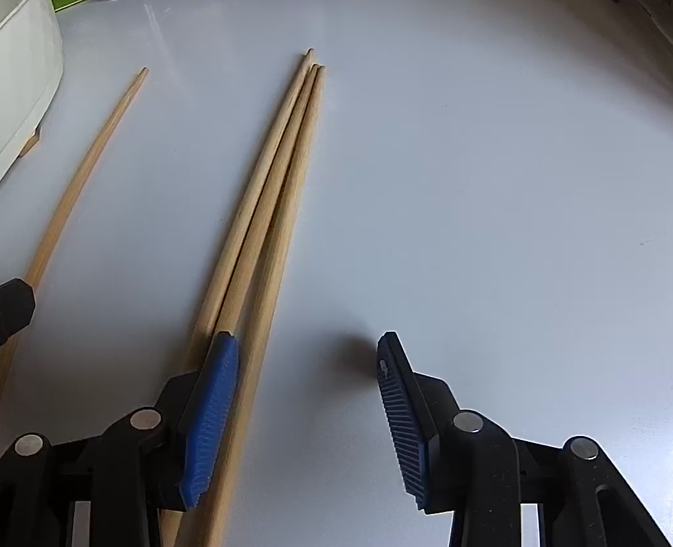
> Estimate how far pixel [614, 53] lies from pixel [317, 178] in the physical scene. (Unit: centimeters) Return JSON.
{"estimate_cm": 26}
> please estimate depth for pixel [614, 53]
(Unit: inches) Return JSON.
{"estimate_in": 9}
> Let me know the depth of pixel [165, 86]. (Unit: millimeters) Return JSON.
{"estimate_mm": 196}
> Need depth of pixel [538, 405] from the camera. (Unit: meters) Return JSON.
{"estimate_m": 0.12}
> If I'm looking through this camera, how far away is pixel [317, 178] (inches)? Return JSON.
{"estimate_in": 6}
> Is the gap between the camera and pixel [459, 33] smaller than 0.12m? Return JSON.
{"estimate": false}
